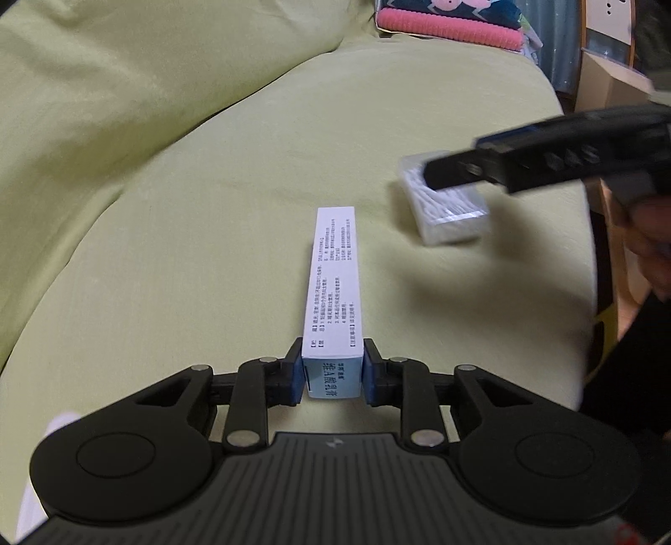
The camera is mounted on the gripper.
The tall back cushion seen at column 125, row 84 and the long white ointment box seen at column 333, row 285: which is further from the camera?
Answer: The tall back cushion is the more distant one.
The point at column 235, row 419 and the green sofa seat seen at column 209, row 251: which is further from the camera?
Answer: The green sofa seat seen at column 209, row 251 is the more distant one.
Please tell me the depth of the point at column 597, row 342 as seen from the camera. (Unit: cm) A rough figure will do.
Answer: Depth: 16 cm.
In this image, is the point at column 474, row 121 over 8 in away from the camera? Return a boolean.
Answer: true
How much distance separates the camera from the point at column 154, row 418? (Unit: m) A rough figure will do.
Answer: Somewhere near 0.06 m.
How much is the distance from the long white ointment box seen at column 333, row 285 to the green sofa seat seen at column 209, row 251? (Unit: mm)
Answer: They're about 160 mm apart.
